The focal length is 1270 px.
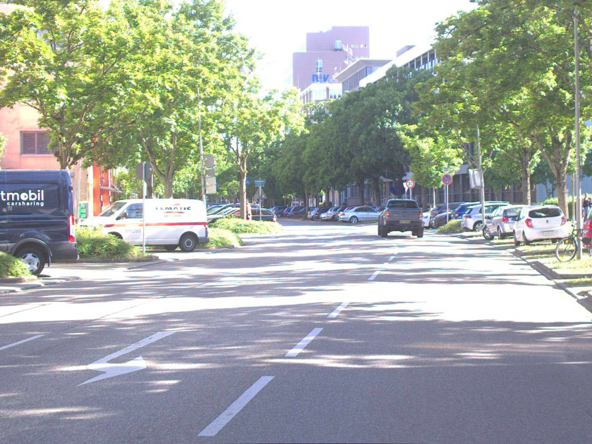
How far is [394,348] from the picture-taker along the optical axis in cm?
1371

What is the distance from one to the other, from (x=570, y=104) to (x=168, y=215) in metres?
15.2

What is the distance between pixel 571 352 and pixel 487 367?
175cm

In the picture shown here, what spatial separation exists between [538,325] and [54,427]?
889 centimetres

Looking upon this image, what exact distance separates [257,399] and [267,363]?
2449 millimetres

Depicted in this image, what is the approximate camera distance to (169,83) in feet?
117

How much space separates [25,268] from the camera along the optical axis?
27716 millimetres

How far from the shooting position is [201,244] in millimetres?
47481

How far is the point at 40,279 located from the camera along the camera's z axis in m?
27.6

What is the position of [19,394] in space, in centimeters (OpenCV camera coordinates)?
(-233, 144, 1071)

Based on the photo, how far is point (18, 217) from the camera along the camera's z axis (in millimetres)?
29031

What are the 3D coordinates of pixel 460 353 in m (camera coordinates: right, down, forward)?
(1.71, 1.36, 13.17)

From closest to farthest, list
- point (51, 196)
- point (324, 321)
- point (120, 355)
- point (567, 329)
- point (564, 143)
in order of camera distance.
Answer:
1. point (120, 355)
2. point (567, 329)
3. point (324, 321)
4. point (51, 196)
5. point (564, 143)

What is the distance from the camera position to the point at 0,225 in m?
28.9

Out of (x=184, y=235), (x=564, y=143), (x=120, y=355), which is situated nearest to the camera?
(x=120, y=355)

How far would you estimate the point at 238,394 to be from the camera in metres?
10.3

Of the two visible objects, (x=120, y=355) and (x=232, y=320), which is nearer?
(x=120, y=355)

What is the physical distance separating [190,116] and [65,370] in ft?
126

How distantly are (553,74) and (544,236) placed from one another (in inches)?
372

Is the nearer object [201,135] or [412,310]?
[412,310]

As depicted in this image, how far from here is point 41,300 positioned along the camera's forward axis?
22380mm

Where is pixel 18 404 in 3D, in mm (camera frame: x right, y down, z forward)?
(-2200, 1438, 10095)
